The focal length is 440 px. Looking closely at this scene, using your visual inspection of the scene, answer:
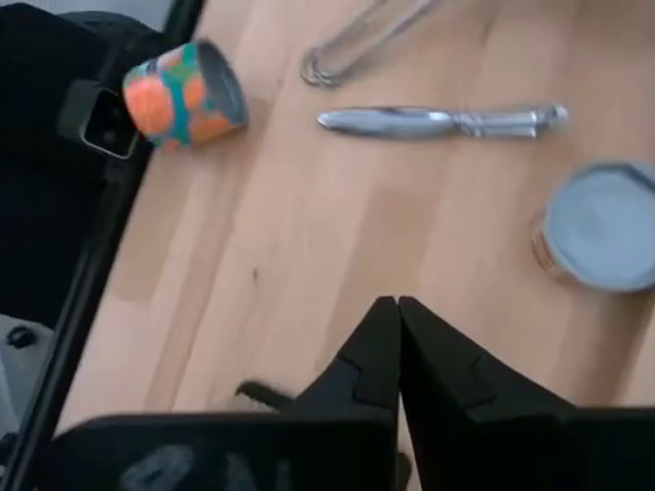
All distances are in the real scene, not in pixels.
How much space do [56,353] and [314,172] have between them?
25.2cm

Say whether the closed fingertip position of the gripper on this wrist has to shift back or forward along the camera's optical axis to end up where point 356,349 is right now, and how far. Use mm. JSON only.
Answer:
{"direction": "back", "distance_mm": 33}

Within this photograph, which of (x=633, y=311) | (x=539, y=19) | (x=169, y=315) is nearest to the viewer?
(x=633, y=311)

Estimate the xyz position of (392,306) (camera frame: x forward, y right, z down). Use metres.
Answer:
(0.097, 0.014, 0.013)

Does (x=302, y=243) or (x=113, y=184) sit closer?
(x=302, y=243)

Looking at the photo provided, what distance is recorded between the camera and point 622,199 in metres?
0.213

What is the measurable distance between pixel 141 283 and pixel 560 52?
1.125 ft

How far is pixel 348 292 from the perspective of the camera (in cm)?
30.1

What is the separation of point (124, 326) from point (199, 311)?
0.067 meters

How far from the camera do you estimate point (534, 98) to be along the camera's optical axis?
0.919 feet

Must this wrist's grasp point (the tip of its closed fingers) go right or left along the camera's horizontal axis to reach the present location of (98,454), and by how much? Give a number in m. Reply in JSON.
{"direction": "left", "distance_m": 0.035}

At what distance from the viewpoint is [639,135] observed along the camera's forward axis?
0.845ft

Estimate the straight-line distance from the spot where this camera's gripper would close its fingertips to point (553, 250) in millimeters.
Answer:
146

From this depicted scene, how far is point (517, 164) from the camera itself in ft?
0.912

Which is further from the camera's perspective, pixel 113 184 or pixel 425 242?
pixel 113 184

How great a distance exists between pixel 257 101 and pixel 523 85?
0.631 feet

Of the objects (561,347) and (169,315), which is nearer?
(561,347)

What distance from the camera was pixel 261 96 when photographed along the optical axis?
34.4 centimetres

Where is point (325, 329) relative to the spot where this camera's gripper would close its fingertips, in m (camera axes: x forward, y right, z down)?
(0.194, -0.019, 0.038)

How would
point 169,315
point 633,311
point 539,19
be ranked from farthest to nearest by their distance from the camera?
point 169,315, point 539,19, point 633,311

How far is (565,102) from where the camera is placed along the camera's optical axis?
274 millimetres

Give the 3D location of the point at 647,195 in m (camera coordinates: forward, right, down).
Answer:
(0.210, 0.160, -0.025)

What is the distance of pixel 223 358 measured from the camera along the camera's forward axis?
1.060 ft

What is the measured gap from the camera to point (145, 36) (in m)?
0.368

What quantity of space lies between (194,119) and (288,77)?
0.080m

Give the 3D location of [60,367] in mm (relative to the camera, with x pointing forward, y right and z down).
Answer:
(362, -210, 97)

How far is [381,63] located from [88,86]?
21.0cm
